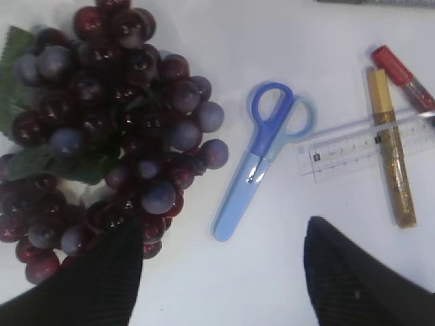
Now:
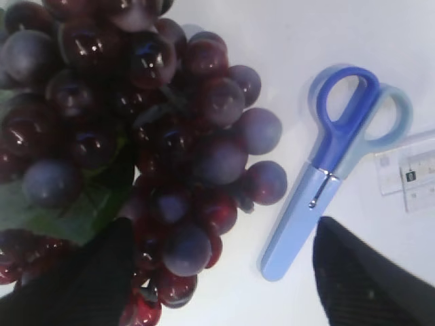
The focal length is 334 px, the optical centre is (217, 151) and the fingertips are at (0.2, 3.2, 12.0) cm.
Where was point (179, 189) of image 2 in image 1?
[153, 157]
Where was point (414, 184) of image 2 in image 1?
[319, 163]
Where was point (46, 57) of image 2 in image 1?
[68, 64]
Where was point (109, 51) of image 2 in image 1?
[116, 58]
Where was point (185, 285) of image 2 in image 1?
[156, 229]
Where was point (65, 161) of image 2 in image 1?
[79, 131]
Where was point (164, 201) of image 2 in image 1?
[143, 164]
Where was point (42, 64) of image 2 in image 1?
[65, 68]
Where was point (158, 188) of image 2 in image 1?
[138, 157]
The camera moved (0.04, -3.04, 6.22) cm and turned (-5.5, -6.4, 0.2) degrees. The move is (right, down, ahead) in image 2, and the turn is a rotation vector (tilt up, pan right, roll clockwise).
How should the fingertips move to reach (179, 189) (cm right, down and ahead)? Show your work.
Same point in image 1: (153, 157)
Lens distortion: small
With the camera's turn undone = (153, 157) rotated by (5.5, 6.4, -0.2) degrees = (191, 125)
Shift in y = 125 - 189 = -64 px
Pixels from centre = 125 - 151 = -26 px
Depth = (focal length * move down - pixels from centre * move ahead) / shift = (334 * (-3.04) - (-26) * 6.22) / (-64) = (-1015.36 - (-161.72)) / (-64) = -853.64 / (-64) = 13.3 cm
Right of the camera = (x - centre x) * depth / focal length = (179 - 217) * 13.3 / 334 = -1.5 cm
Down from the camera = (y - centre y) * depth / focal length = (189 - 151) * 13.3 / 334 = 1.5 cm
From the fingertips = (right, down, depth) - fingertips = (-1.5, 1.5, 13.3) - (0.2, 3.2, 12.0) = (-1.7, -1.7, 1.3) cm
Between the fingers? no
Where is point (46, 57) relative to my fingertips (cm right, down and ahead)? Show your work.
Same point in image 1: (68, 64)
Lens distortion: small
With the camera's turn undone = (68, 64) rotated by (5.5, 6.4, -0.2) degrees = (107, 34)
Shift in x = 107 - 46 = 61 px
Pixels from centre = 107 - 217 = -110 px
Depth = (focal length * move right - pixels from centre * move ahead) / shift = (334 * 0.04 - (-110) * 6.22) / 61 = (13.36 - (-684.2)) / 61 = 697.56 / 61 = 11.4 cm
Right of the camera = (x - centre x) * depth / focal length = (46 - 217) * 11.4 / 334 = -5.8 cm
Down from the camera = (y - centre y) * depth / focal length = (57 - 151) * 11.4 / 334 = -3.2 cm
From the fingertips = (right, down, depth) - fingertips = (-5.8, -3.2, 11.4) - (0.2, 3.2, 12.0) = (-6.0, -6.4, -0.6) cm
Between the fingers? no
